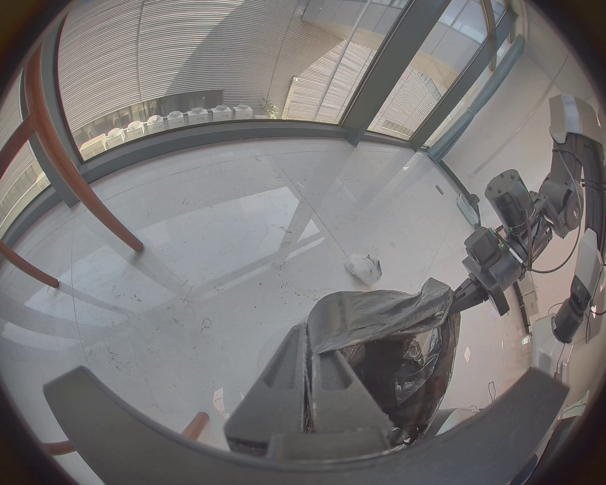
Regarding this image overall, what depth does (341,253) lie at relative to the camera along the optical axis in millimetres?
520

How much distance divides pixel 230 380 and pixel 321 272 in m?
0.353

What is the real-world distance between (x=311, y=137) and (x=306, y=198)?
512 millimetres

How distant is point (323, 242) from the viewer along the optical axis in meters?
0.516

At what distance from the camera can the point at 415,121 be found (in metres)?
1.352

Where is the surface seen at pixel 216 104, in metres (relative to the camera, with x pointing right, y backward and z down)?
(-0.348, -0.495, -0.567)

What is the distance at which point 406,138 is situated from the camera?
1.614m

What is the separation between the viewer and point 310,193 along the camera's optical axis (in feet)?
1.985

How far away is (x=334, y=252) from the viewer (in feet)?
1.678

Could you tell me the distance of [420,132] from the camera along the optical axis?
60.36 inches

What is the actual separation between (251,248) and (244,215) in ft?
0.358

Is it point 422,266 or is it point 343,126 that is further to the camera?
point 343,126

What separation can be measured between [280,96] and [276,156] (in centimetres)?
32.5

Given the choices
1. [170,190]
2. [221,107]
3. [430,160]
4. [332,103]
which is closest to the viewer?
[170,190]

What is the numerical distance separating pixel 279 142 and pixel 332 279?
0.665m

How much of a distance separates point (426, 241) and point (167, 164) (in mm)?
1220

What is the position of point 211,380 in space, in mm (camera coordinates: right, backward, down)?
(-190, -254, 286)

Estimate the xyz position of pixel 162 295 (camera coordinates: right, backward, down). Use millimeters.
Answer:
(-320, -294, 119)

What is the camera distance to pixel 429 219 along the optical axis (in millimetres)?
897

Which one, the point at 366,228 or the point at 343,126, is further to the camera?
the point at 343,126

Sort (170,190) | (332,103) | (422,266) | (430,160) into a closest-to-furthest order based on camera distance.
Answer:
(170,190)
(422,266)
(332,103)
(430,160)

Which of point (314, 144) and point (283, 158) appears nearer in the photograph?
point (283, 158)

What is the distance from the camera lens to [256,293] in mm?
377
